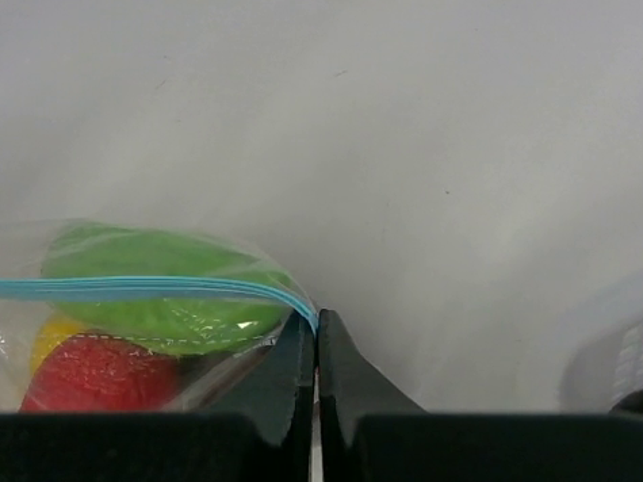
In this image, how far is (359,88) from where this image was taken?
1.255 feet

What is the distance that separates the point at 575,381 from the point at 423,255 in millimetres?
139

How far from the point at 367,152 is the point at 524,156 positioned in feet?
0.33

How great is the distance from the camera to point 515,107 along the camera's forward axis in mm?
343

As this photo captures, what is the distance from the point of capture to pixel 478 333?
0.938ft

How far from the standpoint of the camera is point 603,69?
339 mm

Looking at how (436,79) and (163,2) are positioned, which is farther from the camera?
(163,2)

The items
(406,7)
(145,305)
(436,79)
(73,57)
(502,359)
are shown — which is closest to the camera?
(145,305)

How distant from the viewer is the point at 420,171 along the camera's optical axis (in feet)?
1.11

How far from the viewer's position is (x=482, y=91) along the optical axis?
1.163 feet

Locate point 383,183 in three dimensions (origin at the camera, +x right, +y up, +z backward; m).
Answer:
(0.040, 0.037, -0.343)

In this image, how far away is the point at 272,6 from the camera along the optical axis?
446 mm

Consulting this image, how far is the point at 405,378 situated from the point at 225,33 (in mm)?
320

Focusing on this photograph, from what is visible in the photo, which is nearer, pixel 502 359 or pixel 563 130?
pixel 502 359

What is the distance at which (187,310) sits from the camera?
204 millimetres

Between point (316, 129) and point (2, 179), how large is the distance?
10.59 inches

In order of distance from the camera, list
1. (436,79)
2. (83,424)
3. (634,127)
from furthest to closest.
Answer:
(436,79), (634,127), (83,424)

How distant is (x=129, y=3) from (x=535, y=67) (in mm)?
369

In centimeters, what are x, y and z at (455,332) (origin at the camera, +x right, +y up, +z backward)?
(7.3, -5.0, -28.9)

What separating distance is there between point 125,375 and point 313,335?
12.7 centimetres

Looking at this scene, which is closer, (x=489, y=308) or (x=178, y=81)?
(x=489, y=308)

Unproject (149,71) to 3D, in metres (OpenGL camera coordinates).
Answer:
(-0.145, 0.143, -0.448)

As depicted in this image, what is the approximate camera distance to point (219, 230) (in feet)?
1.18
